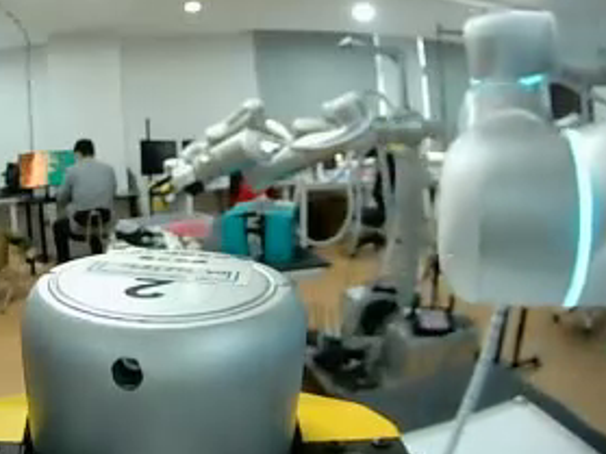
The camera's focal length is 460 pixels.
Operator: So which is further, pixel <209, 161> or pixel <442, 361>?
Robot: pixel <442, 361>
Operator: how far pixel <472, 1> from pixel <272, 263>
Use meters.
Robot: around 4.16 m
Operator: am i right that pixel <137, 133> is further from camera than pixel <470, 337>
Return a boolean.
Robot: true
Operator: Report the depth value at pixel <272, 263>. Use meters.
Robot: around 1.45 m
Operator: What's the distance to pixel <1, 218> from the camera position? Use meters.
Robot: around 3.84 m
